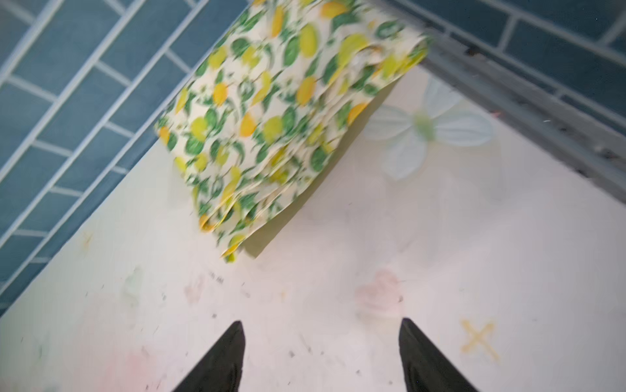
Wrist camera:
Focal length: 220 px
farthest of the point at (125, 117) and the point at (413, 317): the point at (125, 117)
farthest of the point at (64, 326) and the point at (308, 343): the point at (64, 326)
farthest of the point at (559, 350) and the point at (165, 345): the point at (165, 345)
